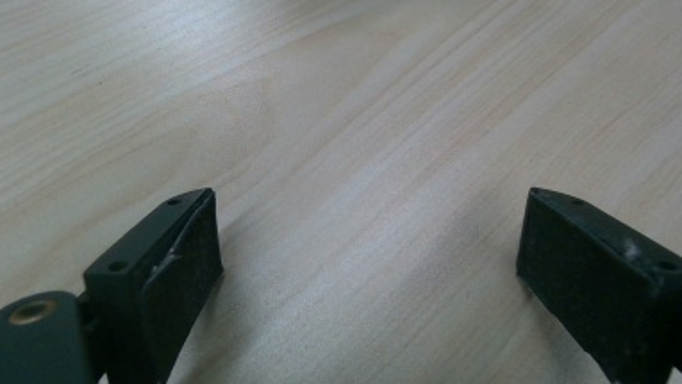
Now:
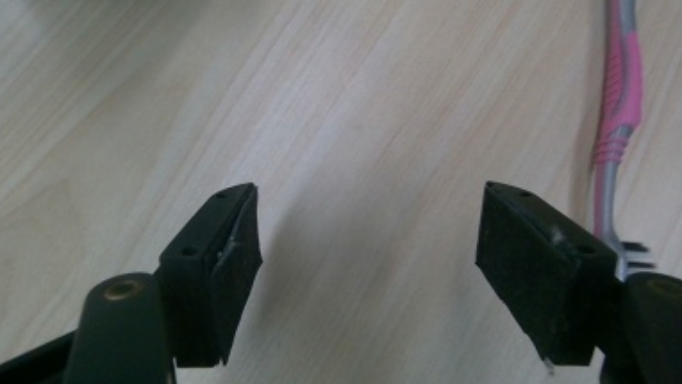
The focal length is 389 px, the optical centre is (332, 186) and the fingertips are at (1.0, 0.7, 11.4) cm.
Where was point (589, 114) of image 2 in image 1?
out of view
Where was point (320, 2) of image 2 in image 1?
[537, 1]
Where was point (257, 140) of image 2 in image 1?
[464, 90]
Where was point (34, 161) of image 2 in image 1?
[245, 59]
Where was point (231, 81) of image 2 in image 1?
[444, 39]
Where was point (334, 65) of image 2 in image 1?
[549, 48]
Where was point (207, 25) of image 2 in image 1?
out of view
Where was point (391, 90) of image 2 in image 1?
[611, 79]
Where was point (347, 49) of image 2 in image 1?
[563, 38]
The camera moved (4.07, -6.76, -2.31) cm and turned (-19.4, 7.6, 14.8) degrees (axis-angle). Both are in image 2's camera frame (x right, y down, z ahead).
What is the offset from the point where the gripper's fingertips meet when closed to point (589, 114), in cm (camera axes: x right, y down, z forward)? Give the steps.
Same point in image 1: out of view, so can't triangulate
Depth ≈ 14.8 cm
Right of the camera = (x - centre x) · depth / focal length = (589 - 332) · 14.8 / 389 = 9.8 cm
Down from the camera = (y - centre y) · depth / focal length = (114 - 186) · 14.8 / 389 = -2.7 cm
Offset = (right, down, depth) - fingertips = (9.8, -2.7, 14.8) - (1.0, 0.7, 11.4) = (8.8, -3.4, 3.4) cm
Would the fingertips close on that exact spot? no
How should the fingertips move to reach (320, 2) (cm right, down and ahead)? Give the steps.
Same point in image 1: (537, 1)
Lens distortion: small
With the camera's turn undone = (537, 1) rotated by (19.4, -7.6, -14.8) degrees = (439, -237)
Shift in y = -237 - 2 = -239 px
Pixels from centre = -237 - 186 = -423 px
Depth = (focal length · move down - pixels from centre · move ahead) / shift = (389 · (-6.76) - (-423) · (-2.31)) / (-239) = (-2629.64 - 977.13) / (-239) = -3606.77 / (-239) = 15.1 cm
Right of the camera = (x - centre x) · depth / focal length = (320 - 332) · 15.1 / 389 = -0.5 cm
Down from the camera = (y - centre y) · depth / focal length = (2 - 186) · 15.1 / 389 = -7.1 cm
Offset = (right, down, depth) - fingertips = (-0.5, -7.1, 15.1) - (1.0, 0.7, 11.4) = (-1.5, -7.8, 3.7) cm
Would the fingertips close on that exact spot? no
